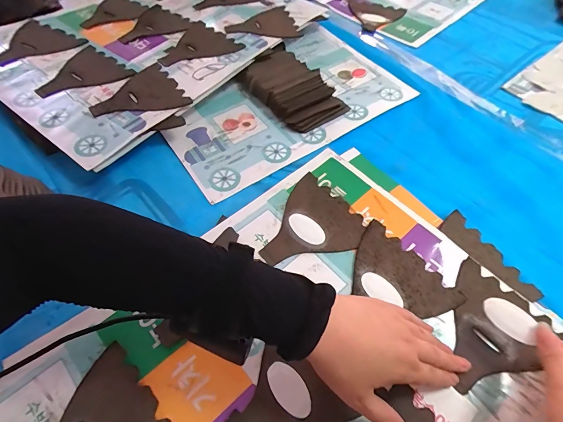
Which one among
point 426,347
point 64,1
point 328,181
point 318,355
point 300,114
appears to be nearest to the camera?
point 318,355

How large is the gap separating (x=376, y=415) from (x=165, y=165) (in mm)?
372

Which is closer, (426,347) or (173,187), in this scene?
(426,347)

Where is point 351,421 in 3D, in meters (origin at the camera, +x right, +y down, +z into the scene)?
(0.061, 0.185, 0.289)

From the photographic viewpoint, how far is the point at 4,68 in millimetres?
518

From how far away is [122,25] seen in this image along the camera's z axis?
23.63 inches

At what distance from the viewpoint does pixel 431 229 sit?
1.294ft

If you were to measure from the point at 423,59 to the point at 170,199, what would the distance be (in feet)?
1.662

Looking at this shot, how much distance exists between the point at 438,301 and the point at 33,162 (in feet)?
1.760

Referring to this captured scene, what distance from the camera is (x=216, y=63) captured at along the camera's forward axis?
1.714ft

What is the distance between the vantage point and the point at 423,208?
423mm

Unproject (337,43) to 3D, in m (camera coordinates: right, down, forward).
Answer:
(0.105, -0.314, 0.615)

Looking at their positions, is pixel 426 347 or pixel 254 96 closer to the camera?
pixel 426 347

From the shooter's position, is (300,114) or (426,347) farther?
(300,114)

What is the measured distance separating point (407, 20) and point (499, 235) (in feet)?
1.626

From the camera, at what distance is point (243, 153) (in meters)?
0.465

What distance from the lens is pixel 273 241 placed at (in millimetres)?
389

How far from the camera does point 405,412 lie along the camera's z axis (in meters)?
0.291

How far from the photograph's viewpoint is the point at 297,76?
0.513m

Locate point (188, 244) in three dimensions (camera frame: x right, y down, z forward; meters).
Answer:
(-0.071, 0.026, 0.253)

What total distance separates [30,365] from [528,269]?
1.712ft

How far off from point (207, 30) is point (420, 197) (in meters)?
0.458

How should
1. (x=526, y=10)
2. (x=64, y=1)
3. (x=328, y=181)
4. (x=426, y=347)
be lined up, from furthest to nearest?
(x=64, y=1), (x=526, y=10), (x=328, y=181), (x=426, y=347)
